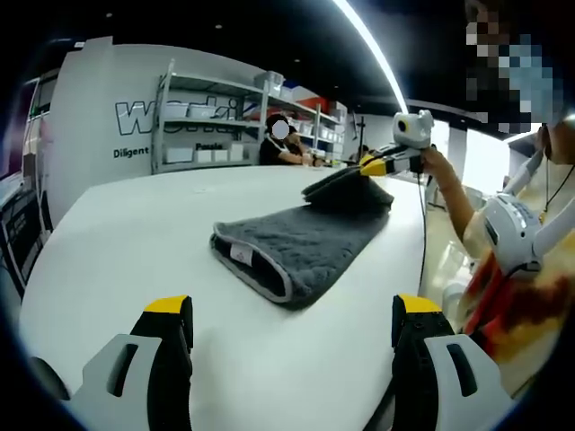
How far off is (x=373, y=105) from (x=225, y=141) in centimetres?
470.7

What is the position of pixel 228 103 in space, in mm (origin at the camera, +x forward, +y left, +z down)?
(2643, 1025, -1844)

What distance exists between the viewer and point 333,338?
129mm

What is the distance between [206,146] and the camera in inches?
102.89

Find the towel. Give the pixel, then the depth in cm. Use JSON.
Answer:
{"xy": [305, 238], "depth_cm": 25.3}

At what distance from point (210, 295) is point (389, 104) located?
6.360 meters

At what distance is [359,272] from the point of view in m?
0.221

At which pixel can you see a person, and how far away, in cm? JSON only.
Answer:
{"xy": [274, 144], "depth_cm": 176.3}

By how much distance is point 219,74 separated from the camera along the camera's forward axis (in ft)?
7.429

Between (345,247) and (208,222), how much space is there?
0.240 metres

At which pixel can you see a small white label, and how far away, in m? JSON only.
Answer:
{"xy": [238, 256], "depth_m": 0.194}

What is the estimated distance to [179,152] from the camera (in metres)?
2.068

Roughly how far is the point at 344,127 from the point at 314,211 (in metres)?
5.479

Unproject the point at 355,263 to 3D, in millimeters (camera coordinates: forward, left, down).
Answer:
(241, -87, 65)

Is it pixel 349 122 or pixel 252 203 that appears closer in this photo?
pixel 252 203

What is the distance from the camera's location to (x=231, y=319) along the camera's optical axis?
13.9cm

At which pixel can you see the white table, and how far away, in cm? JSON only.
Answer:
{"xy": [135, 233], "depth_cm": 24.2}

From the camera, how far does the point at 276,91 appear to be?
2.607 m

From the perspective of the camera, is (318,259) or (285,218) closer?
(318,259)

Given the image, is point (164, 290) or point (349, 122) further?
point (349, 122)

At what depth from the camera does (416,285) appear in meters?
0.192

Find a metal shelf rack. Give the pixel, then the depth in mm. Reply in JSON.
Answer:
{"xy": [211, 121], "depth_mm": 2044}
